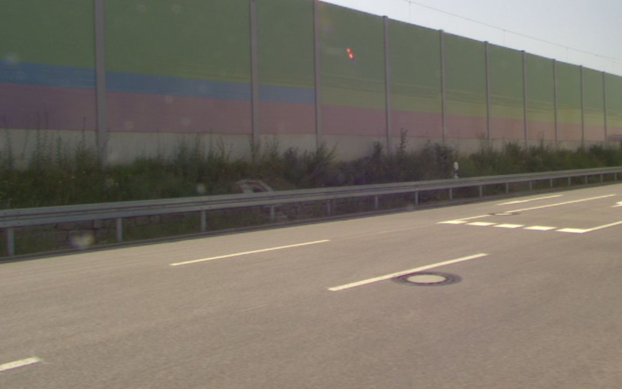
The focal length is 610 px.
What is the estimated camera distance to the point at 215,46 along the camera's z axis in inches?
731

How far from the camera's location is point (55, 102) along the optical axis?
1565cm

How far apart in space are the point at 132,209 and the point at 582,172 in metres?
23.2

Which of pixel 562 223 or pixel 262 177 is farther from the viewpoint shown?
pixel 262 177

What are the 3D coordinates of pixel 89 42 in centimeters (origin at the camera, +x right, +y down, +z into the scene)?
(-552, -370, 1609)

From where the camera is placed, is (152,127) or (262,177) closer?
(152,127)

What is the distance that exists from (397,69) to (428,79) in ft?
6.83

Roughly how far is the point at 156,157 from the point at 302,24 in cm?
692

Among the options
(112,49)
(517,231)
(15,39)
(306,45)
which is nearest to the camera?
(517,231)

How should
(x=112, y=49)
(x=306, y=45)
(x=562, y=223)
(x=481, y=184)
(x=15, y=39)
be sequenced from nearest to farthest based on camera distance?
1. (x=562, y=223)
2. (x=15, y=39)
3. (x=112, y=49)
4. (x=306, y=45)
5. (x=481, y=184)

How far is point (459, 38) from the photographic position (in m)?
27.1

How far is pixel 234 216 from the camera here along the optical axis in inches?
640

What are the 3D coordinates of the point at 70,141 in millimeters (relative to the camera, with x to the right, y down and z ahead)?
(-5803, -1269, 15870)

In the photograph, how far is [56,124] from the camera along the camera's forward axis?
15651 mm

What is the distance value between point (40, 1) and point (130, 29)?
86.5 inches

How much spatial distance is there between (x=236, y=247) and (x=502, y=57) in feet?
75.6

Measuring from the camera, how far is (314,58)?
69.5ft

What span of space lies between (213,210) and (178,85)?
4.56m

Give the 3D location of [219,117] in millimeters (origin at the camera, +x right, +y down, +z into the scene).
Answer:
(-2678, -2232, 18727)

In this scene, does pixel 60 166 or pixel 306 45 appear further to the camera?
pixel 306 45

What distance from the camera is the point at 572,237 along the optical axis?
1027cm

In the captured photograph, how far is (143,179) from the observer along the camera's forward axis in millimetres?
16379

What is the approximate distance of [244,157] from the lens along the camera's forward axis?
753 inches
